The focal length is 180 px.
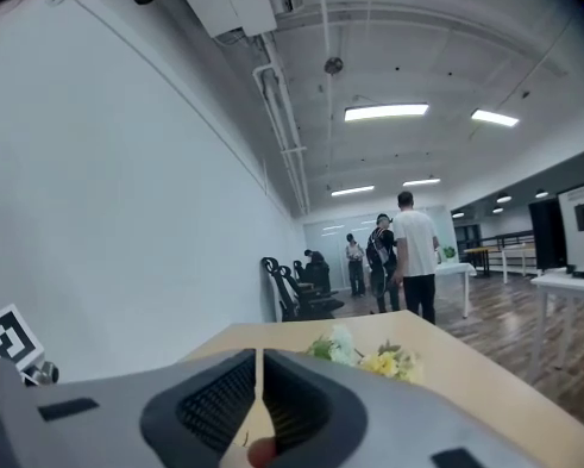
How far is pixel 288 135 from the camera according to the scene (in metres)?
2.52

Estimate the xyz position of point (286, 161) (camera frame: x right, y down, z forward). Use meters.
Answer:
(-0.076, -1.208, 2.953)

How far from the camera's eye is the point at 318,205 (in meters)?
5.17

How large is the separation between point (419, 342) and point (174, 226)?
41.83 inches

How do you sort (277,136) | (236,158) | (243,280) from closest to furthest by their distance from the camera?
(243,280) → (236,158) → (277,136)

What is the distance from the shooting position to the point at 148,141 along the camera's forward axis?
591mm

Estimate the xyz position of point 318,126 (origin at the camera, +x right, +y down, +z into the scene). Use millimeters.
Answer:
(558, -2097, 3380)

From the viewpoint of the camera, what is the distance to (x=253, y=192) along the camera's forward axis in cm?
203.5

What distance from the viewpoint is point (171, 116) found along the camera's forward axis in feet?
2.50

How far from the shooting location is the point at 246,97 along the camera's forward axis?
7.266ft

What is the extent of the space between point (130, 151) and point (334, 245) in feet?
15.68

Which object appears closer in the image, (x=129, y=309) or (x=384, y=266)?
(x=129, y=309)

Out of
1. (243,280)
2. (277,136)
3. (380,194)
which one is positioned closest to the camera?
(243,280)

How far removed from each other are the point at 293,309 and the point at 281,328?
917 mm

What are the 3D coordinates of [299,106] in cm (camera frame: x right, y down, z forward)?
(18.2, -213.5, 279.0)

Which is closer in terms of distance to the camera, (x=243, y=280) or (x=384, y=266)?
(x=243, y=280)

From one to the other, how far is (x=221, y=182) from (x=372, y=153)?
14.333ft

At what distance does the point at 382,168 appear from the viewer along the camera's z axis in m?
5.15

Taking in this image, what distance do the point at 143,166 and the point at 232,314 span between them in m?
0.96

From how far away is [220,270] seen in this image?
1.01 metres

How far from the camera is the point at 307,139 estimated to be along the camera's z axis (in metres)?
3.74

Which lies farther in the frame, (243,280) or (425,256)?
(425,256)

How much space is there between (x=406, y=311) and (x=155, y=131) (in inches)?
59.18
